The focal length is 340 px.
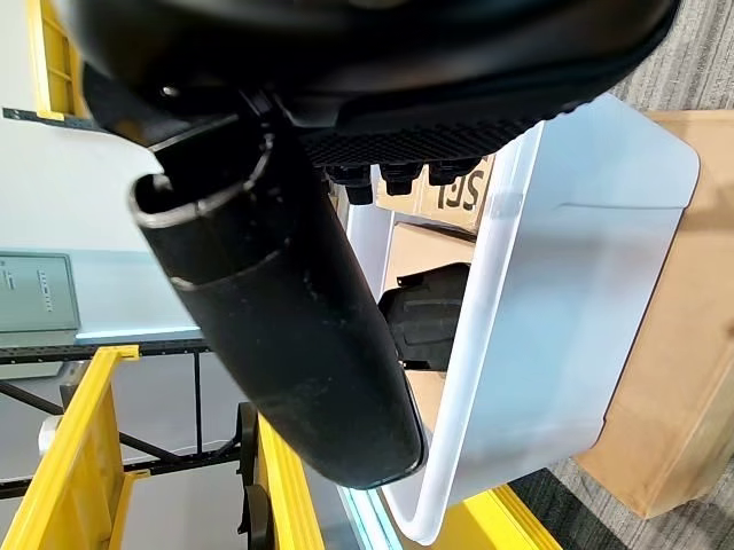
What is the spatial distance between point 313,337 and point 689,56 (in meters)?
0.81

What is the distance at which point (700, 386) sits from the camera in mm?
403

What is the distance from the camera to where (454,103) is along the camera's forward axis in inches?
2.10

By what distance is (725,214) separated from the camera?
38.5cm

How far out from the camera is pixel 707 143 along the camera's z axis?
1.313ft

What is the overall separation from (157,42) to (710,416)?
0.58 metres

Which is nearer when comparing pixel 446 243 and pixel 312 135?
pixel 312 135

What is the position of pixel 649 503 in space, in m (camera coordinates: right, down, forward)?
(0.372, 0.288, 0.446)

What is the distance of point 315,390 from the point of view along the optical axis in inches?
2.71

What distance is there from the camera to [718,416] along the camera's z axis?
0.40 m

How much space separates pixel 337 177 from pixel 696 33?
0.78 metres

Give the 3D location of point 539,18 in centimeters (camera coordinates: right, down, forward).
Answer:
(2.1, -3.2, 4.1)

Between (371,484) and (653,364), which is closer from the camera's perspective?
(371,484)

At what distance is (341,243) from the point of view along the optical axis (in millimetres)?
66

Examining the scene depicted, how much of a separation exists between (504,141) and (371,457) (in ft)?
0.24

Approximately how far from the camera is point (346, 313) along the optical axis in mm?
66

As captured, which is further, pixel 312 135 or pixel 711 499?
pixel 711 499
